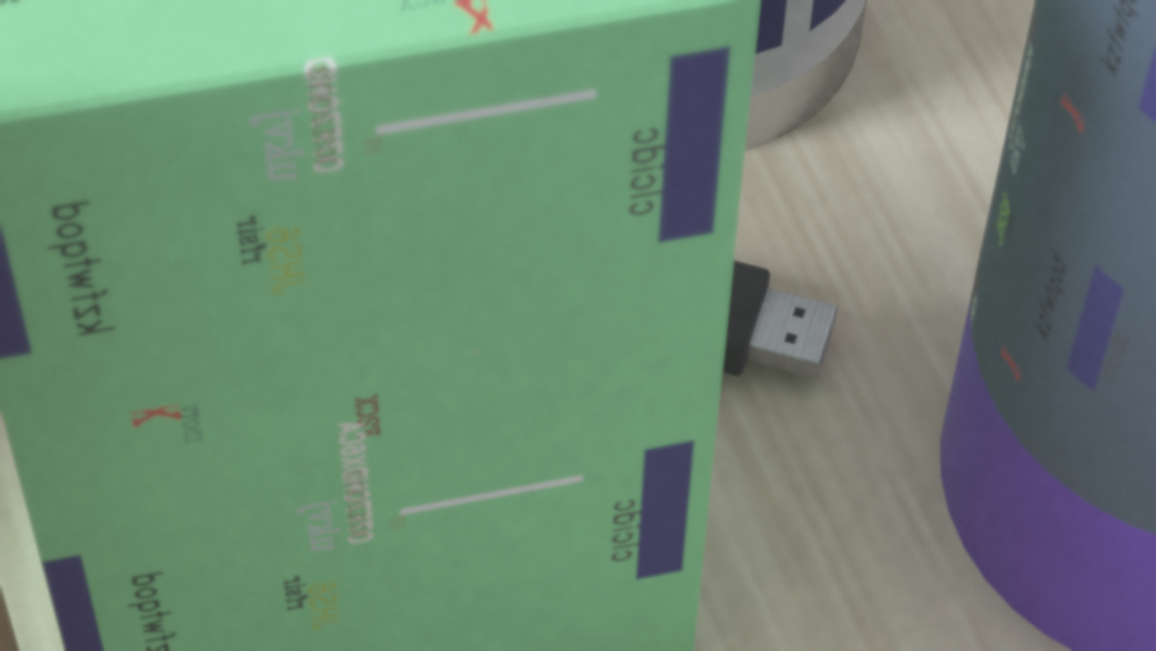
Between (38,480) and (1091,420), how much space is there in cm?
14.4

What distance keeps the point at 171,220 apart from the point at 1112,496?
15.3 cm

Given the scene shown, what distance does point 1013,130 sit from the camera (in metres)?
0.404

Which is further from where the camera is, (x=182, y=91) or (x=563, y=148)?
(x=563, y=148)

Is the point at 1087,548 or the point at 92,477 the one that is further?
the point at 1087,548

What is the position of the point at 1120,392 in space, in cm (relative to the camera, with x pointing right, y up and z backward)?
(7.3, -0.9, -40.1)

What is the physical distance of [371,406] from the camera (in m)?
0.374

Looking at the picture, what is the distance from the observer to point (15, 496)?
46.9 centimetres

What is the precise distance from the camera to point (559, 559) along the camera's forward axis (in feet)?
1.367

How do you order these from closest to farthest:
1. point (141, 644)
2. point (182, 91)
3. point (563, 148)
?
point (182, 91) → point (563, 148) → point (141, 644)

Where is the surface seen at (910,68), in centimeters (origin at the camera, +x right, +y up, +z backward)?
(5.8, 4.5, -52.1)

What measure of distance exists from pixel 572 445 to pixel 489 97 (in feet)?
0.251

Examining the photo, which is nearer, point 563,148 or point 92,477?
point 563,148

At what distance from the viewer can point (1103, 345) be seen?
15.65 inches

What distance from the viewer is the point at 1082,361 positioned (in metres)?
0.403

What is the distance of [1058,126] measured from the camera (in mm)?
382

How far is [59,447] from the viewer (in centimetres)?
36.6

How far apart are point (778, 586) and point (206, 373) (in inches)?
5.21

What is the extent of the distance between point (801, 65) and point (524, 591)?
120 millimetres

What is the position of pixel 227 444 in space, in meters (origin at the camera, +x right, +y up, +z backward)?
(-0.044, -0.015, -0.374)

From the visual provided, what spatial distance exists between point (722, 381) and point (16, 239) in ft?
0.580

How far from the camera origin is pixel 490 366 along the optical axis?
37.2 cm

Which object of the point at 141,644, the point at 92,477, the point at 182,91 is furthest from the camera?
the point at 141,644
